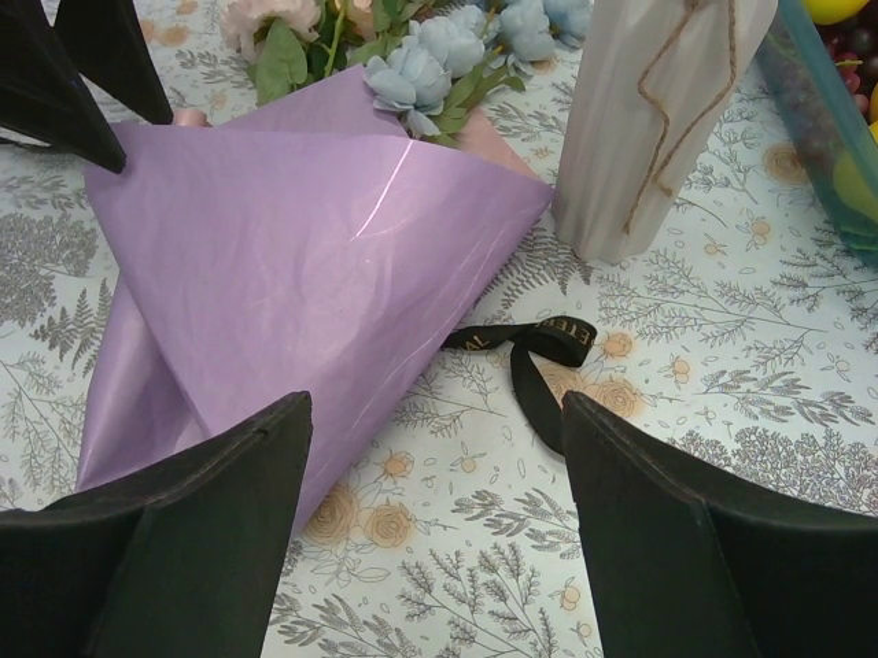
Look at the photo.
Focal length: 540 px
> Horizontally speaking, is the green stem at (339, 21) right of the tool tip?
no
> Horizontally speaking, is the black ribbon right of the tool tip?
yes
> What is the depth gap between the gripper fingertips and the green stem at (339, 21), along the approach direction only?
approx. 415 mm
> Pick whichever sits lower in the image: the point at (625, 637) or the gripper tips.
the point at (625, 637)
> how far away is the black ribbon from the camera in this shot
approx. 347 mm
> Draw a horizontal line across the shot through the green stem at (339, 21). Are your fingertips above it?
no
